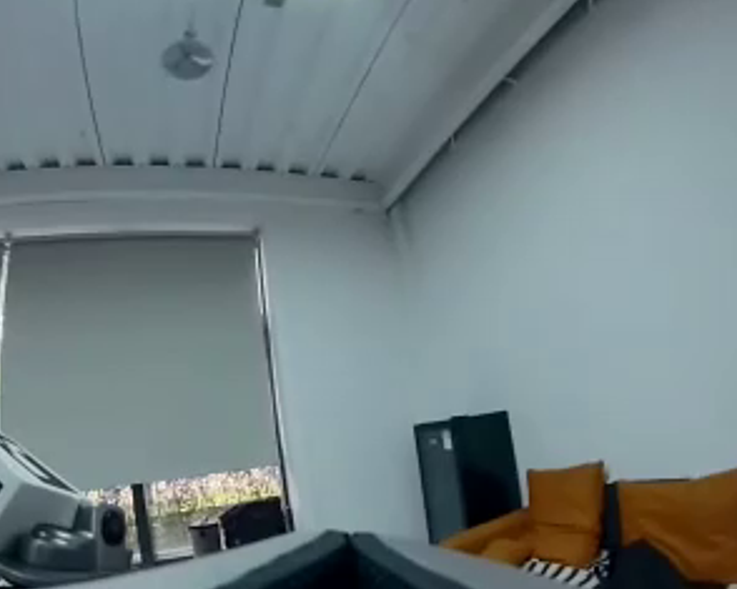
Question: I want to know how far the point at (11, 417) is from the camera. Answer in meters. Digits only.
Answer: 1.57

Question: The point at (480, 209) is it farther from camera than the point at (668, 497)?
Answer: yes

Question: If I'm looking through this camera, how far away is the point at (134, 269)? Answer in meters. Digits only.
Answer: 2.19

Question: 4 meters — is the point at (304, 256) closer than that to the camera?
Answer: yes

Question: depth from camera for the point at (146, 271)
Answer in meters. Digits only.
Answer: 2.22

Question: How far off is the point at (480, 209) from the point at (11, 417)? Answer in meters. Digits only.
Answer: 2.99

Question: From where this photo was taken, how far away is the point at (38, 234)? Answer in meters. Digits only.
Answer: 1.93

